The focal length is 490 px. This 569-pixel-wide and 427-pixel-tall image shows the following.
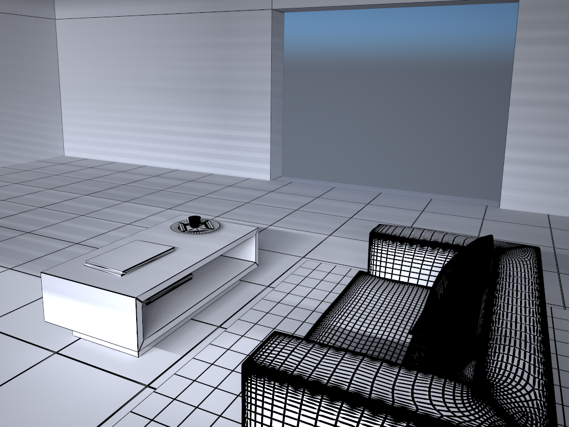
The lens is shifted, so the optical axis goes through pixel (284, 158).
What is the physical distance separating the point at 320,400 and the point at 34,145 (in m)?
7.54

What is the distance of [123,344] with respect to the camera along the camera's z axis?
2.39m

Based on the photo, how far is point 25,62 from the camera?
294 inches

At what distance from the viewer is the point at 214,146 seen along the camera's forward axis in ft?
22.6

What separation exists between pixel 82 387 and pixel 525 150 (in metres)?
4.69

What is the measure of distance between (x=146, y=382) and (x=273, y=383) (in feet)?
3.56

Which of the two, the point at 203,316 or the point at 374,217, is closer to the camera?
the point at 203,316

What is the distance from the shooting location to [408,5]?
5.70 meters

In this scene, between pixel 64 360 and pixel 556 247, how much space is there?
12.7ft

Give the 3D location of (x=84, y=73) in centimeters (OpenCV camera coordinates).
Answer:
(-318, -136, 777)

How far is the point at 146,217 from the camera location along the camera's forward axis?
4863mm

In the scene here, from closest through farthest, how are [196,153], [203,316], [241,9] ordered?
1. [203,316]
2. [241,9]
3. [196,153]

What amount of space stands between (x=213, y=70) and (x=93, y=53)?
7.32 feet

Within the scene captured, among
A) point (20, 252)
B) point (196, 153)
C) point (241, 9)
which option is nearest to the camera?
point (20, 252)

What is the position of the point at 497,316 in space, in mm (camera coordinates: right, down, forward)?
(803, 593, 1850)

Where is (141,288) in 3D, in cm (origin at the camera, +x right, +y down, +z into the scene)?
(-70, 63, 240)

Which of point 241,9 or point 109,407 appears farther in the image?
point 241,9

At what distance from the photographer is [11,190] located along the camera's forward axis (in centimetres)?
584

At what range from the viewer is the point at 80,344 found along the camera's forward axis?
2607 mm

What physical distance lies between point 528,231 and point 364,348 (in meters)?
3.20

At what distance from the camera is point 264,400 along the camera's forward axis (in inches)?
59.4

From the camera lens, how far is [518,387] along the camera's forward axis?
56.1 inches

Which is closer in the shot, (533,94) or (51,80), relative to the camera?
(533,94)
